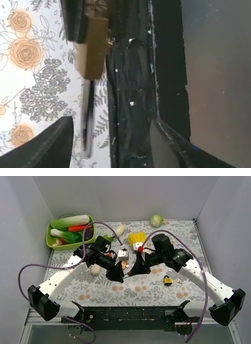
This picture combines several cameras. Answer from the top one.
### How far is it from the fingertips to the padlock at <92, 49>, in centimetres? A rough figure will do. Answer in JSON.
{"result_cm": 5}

